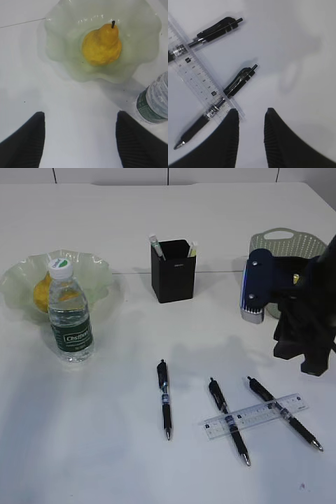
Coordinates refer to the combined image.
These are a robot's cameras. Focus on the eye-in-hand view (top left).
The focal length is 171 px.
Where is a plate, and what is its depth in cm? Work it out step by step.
Pixel: (59, 45)
Opposite edges: (46, 41), (159, 41)
Size in the image = 159 − 46 = 113 px
True size ≈ 20.6 cm
Distance from the camera = focal length × true size ÷ size in the image = 171 × 20.6 ÷ 113 = 31.2 cm
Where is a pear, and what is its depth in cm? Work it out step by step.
Pixel: (101, 44)
Opposite edges: (81, 50), (120, 40)
Size in the image = √((120 − 81)² + (50 − 40)²) = 40 px
True size ≈ 7.2 cm
Distance from the camera = focal length × true size ÷ size in the image = 171 × 7.2 ÷ 40 = 30.8 cm
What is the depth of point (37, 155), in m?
0.10
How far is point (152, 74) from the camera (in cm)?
34.1
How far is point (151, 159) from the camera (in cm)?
6.8
